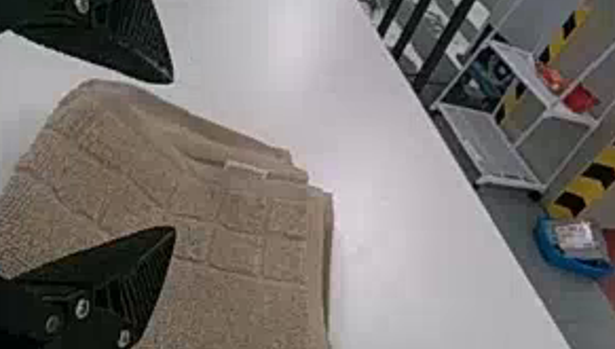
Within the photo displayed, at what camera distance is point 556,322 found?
159.1cm

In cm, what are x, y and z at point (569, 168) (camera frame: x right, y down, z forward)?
(120.3, -2.8, 202.2)

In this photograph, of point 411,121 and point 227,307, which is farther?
point 411,121

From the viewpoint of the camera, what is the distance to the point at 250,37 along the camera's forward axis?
1.706 ft

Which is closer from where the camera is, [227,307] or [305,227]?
[227,307]

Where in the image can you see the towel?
(233,292)

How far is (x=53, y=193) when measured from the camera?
0.898ft

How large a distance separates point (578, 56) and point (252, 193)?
7.396 feet

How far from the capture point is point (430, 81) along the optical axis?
8.654 feet

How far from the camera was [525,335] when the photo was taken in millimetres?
348

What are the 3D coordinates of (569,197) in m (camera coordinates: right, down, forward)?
(1.203, 0.108, 2.027)

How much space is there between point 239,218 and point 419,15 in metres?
2.438

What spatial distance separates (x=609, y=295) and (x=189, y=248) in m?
2.085

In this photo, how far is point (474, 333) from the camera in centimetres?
33.0

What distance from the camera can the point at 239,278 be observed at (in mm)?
282

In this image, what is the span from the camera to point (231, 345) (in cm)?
25.4

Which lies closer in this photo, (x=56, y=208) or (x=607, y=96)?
(x=56, y=208)

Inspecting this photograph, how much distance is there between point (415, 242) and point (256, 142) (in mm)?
153
